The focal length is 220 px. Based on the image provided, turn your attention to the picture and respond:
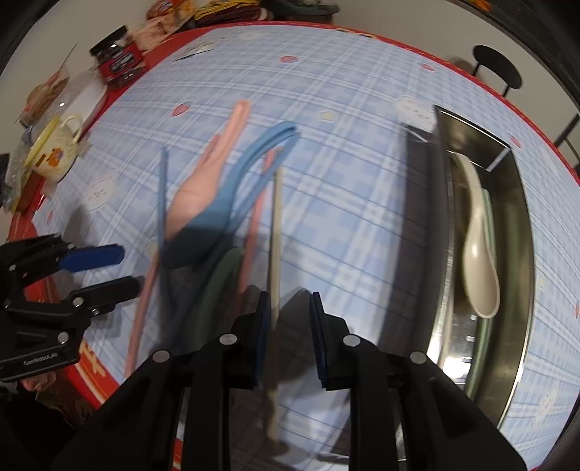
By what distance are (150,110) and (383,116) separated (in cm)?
29.7

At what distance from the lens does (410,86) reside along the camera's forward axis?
20.2cm

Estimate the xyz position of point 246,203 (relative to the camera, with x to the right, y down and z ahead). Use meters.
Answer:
(-0.031, -0.028, 0.160)

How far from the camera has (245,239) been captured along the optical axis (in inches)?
5.93

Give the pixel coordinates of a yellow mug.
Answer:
[58, 155]

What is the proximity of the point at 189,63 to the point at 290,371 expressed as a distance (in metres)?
0.46

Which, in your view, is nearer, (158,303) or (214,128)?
(158,303)

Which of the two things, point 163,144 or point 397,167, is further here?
point 163,144

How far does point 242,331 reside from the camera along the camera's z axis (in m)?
0.09

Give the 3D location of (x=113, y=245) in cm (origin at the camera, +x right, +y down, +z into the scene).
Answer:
(-14.4, 0.4, 14.2)

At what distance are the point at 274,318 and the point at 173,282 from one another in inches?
3.06

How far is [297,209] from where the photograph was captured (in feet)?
0.51

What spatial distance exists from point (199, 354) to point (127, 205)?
0.586 feet

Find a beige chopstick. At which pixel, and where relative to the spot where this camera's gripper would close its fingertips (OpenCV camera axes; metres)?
(275, 217), offset (-0.010, -0.053, 0.025)

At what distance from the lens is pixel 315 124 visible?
0.18 m

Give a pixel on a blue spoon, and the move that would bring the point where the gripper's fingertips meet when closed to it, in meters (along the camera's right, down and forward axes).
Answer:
(217, 217), offset (-0.049, -0.053, 0.014)

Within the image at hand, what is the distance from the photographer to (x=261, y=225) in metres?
0.15

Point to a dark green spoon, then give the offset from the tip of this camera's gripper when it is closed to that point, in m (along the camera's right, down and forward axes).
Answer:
[217, 286], offset (-0.046, -0.008, 0.006)

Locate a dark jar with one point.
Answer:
(116, 61)

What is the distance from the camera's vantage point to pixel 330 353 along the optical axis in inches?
2.94

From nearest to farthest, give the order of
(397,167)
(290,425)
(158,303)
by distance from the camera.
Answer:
(290,425) < (158,303) < (397,167)

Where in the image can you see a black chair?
(497, 69)

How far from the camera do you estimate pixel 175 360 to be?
67mm
